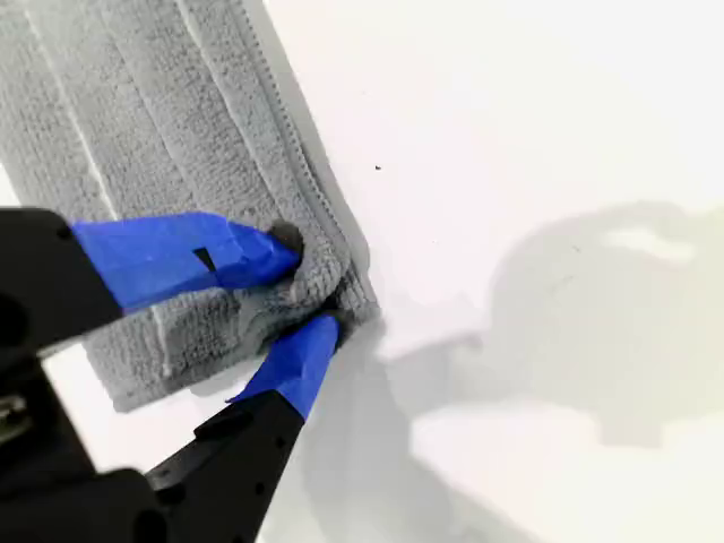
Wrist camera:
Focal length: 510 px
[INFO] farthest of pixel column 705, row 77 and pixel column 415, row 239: Pixel column 415, row 239
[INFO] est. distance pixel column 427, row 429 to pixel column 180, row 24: 15.1 centimetres
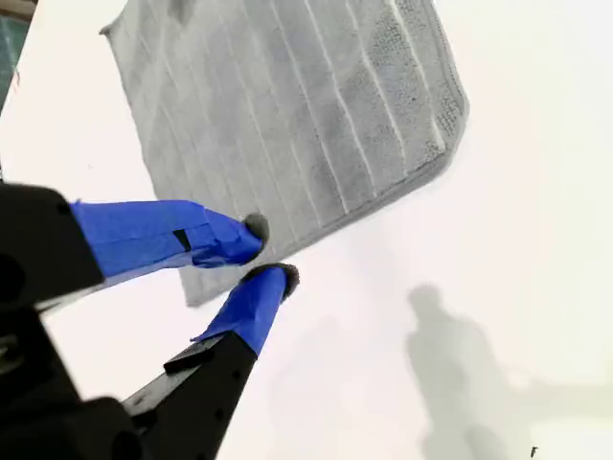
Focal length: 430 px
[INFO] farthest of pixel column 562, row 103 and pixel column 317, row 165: Pixel column 317, row 165
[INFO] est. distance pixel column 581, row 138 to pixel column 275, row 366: 25.9 centimetres
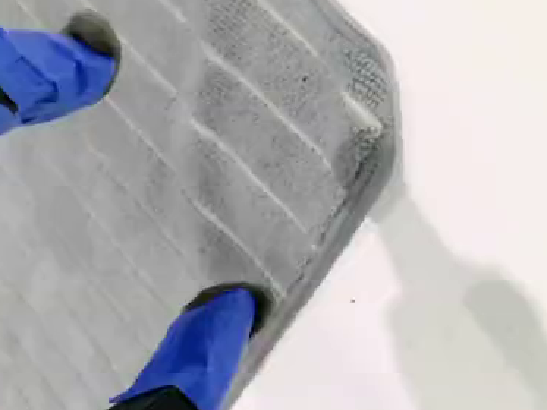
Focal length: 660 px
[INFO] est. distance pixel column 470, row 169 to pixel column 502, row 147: 1.0 centimetres
